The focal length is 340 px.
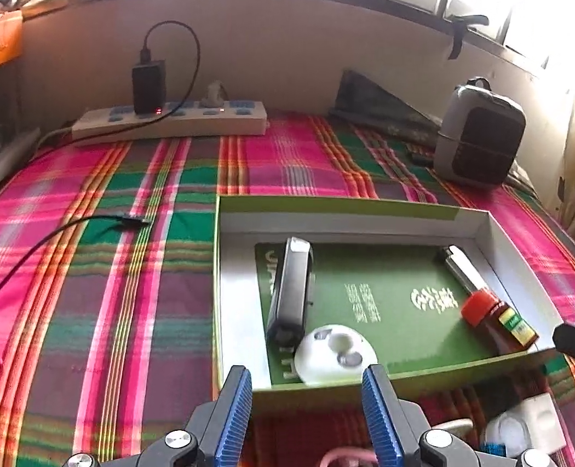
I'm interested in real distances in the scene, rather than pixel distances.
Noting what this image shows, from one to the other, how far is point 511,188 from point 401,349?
0.42 meters

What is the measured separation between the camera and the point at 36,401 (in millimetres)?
132

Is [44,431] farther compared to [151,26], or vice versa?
[151,26]

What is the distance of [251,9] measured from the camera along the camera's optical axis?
0.41 m

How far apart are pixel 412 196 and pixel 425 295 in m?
0.15

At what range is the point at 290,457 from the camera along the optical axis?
13.4cm

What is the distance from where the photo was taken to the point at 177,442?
0.223 ft

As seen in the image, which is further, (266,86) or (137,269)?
(266,86)

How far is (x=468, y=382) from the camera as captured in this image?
165 mm

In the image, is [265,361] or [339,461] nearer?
[339,461]

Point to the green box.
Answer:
[360, 397]

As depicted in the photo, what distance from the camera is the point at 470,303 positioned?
0.20 metres

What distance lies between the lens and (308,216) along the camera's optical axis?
0.26m

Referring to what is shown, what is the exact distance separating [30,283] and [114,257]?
2.77 inches

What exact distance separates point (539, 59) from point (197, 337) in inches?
30.14

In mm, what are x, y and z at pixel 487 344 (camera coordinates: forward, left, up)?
(199, -141, -74)

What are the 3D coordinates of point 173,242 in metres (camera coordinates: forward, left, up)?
(0.241, 0.084, -0.005)

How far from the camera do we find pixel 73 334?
170mm
